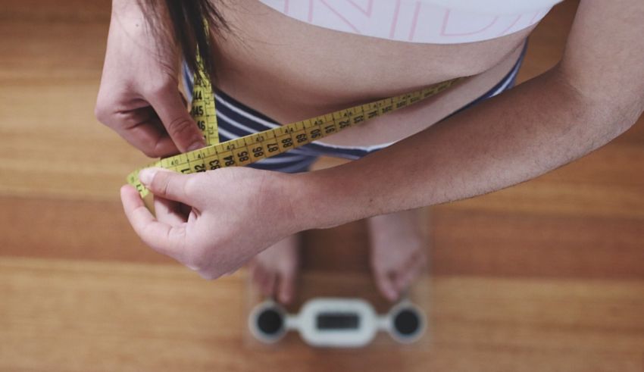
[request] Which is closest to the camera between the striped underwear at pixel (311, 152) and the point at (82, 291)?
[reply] The closer one is the striped underwear at pixel (311, 152).
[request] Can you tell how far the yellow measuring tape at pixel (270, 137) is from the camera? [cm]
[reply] The camera is 63.7 cm from the yellow measuring tape at pixel (270, 137).
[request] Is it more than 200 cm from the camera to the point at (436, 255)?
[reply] no
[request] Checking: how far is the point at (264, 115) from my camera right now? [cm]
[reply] Roughly 64.5 cm.
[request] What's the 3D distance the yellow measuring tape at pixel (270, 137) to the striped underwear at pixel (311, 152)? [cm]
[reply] About 6.0 cm.
